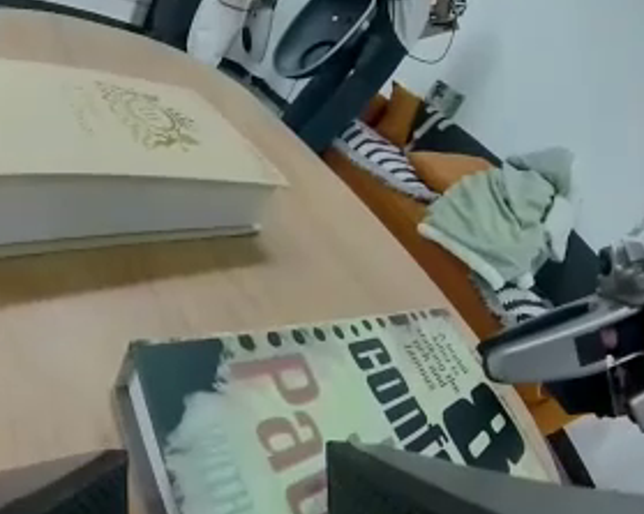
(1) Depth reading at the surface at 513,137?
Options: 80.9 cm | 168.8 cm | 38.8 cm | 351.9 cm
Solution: 168.8 cm
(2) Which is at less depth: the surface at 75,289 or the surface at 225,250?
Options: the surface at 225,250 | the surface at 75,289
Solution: the surface at 75,289
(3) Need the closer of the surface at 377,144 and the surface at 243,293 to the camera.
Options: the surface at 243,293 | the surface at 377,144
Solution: the surface at 243,293
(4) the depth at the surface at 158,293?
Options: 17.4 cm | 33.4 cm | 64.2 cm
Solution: 17.4 cm
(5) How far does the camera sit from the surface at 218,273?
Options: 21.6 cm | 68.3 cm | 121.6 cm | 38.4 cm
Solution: 21.6 cm
